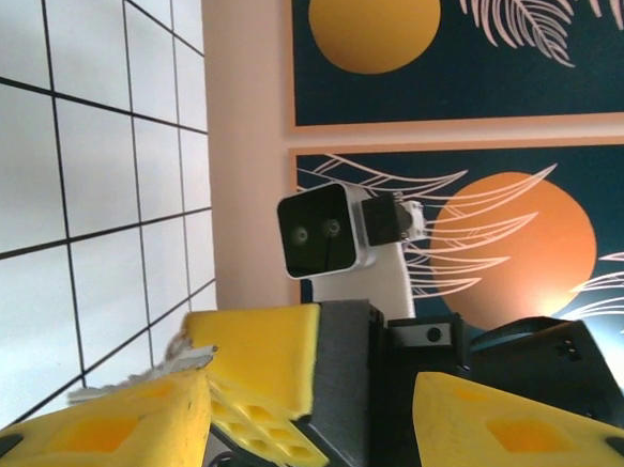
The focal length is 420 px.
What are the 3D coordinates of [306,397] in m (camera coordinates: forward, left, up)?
(0.118, 0.002, -0.046)

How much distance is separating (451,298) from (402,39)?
0.379 m

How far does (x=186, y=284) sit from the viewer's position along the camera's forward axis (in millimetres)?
496

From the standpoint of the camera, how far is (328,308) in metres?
0.136

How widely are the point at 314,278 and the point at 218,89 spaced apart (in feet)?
1.541

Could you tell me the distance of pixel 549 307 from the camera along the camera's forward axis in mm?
616

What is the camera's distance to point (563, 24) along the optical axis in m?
0.566

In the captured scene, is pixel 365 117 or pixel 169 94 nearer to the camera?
pixel 169 94

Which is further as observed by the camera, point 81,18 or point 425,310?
point 425,310

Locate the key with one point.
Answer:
(187,354)

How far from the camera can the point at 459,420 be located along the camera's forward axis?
0.069m

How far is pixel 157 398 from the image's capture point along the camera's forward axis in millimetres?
76

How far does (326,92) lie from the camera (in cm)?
61.0

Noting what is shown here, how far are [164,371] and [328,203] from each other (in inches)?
4.42

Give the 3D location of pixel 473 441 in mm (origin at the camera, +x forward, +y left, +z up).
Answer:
(64, -25, -32)

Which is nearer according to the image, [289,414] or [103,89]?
[289,414]

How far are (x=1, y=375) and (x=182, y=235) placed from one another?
0.869 ft

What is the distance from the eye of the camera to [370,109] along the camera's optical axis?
1.994 ft
